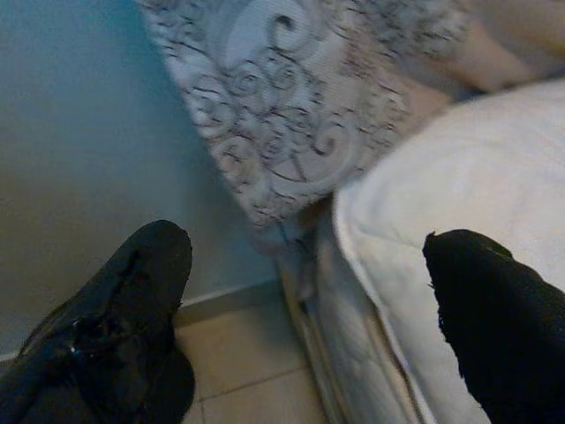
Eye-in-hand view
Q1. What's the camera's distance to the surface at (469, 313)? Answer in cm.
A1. about 8.1 cm

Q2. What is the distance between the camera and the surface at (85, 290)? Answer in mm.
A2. about 67 mm

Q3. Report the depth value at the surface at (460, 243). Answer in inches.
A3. about 3.5 in

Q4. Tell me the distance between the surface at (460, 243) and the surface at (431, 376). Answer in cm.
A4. about 17.2 cm

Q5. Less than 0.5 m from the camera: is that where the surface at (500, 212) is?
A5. yes

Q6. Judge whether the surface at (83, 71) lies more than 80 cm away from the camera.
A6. no

